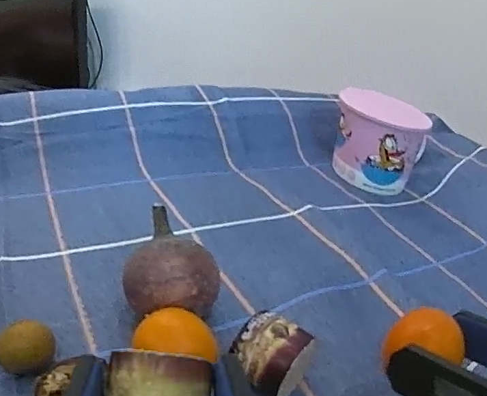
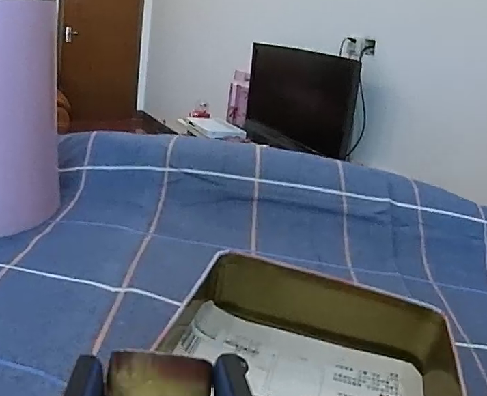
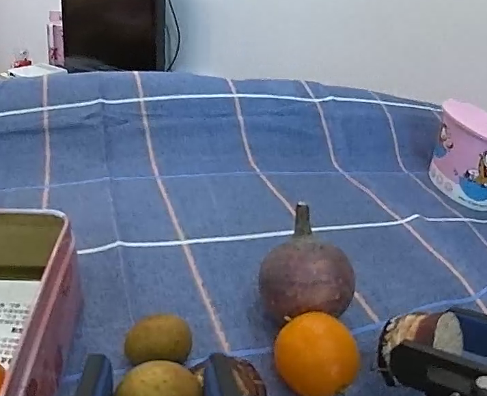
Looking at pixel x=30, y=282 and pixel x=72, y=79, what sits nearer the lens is pixel x=30, y=282.
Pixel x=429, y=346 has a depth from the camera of 145 mm.
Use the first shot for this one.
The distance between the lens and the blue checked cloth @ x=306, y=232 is 312 mm.
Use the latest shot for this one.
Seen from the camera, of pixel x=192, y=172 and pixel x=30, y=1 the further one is pixel x=30, y=1.
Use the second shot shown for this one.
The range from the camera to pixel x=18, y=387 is 167 mm.
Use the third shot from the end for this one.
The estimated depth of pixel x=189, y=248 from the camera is 202 mm.
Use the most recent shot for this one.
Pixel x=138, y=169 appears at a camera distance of 335 mm.
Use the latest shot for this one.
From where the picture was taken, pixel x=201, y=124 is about 379 mm away.
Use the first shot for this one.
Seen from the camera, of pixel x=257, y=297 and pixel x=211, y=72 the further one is pixel x=211, y=72.
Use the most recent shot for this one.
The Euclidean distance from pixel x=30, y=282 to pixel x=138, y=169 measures 155 mm.
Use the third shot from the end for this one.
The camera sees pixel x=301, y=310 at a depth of 231 mm.
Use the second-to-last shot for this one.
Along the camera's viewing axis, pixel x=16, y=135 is 297 mm out.
